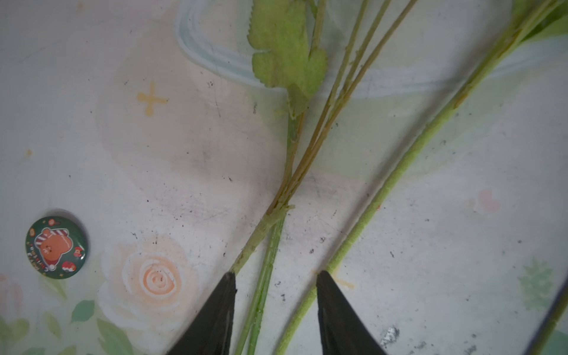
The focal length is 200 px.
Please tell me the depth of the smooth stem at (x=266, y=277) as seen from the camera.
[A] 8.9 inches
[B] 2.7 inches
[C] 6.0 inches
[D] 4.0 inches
[C]
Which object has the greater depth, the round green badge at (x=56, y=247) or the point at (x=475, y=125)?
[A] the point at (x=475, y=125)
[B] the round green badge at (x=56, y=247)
[B]
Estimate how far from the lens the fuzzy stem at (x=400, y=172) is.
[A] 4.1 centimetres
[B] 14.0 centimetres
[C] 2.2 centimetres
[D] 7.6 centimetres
[B]
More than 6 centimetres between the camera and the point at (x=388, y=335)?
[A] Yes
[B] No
[A]
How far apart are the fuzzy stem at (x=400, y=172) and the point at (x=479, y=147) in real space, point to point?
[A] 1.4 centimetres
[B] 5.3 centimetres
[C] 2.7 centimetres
[B]
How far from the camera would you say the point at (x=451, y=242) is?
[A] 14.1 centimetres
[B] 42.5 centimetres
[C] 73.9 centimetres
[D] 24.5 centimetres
[A]
